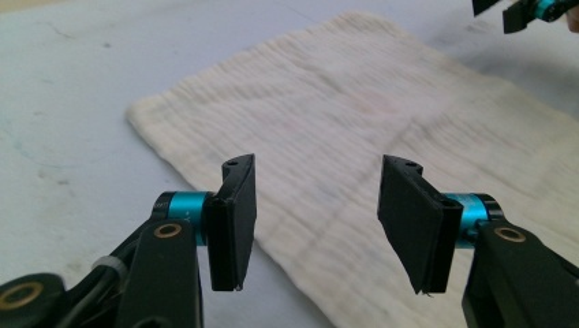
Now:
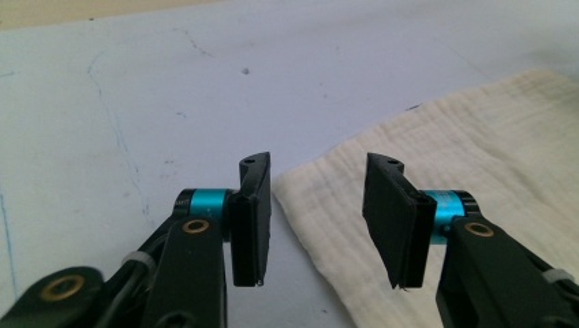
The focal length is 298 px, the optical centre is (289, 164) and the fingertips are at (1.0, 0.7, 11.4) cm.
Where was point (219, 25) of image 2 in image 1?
[81, 15]
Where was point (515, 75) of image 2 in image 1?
[332, 17]
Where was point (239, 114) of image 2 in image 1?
[103, 76]
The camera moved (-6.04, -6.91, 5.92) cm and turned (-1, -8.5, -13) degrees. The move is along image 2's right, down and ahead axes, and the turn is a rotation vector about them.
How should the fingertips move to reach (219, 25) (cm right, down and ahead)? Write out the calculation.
Match in image 1: (81, 15)
Lens distortion: small
Corrected for the turn = (81, 15) rotated by (1, 8.5, 13) degrees = (174, -15)
Disparity in x = 174 - 219 = -45 px
Pixels from centre = 174 - 289 = -115 px
Depth = (focal length × move right - pixels from centre × move ahead) / disparity = (298 × (-6.04) - (-115) × 5.92) / (-45) = (-1799.92 - (-680.8)) / (-45) = -1119.12 / (-45) = 24.9 cm
Right of the camera ≈ -6.0 cm
Down from the camera ≈ -11.7 cm
From the fingertips = (right, down, depth) - fingertips = (-6.0, -11.7, 24.9) - (1.0, 0.7, 11.4) = (-7.0, -12.4, 13.5) cm
Between the fingers? no
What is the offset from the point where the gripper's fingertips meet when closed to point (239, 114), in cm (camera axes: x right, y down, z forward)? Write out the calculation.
Match in image 1: (103, 76)
Lens distortion: small
Corrected for the turn = (103, 76) rotated by (1, 8.5, 13) degrees = (181, 44)
Disparity in y = 44 - 114 = -70 px
Pixels from centre = 44 - 164 = -120 px
Depth = (focal length × move down - pixels from centre × move ahead) / disparity = (298 × (-6.91) - (-120) × 5.92) / (-70) = (-2059.18 - (-710.4)) / (-70) = -1348.78 / (-70) = 19.3 cm
Right of the camera = (x - centre x) × depth / focal length = (239 - 289) × 19.3 / 298 = -3.2 cm
Down from the camera = (y - centre y) × depth / focal length = (114 - 164) × 19.3 / 298 = -3.2 cm
From the fingertips = (right, down, depth) - fingertips = (-3.2, -3.2, 19.3) - (1.0, 0.7, 11.4) = (-4.2, -3.9, 7.9) cm
Between the fingers? no
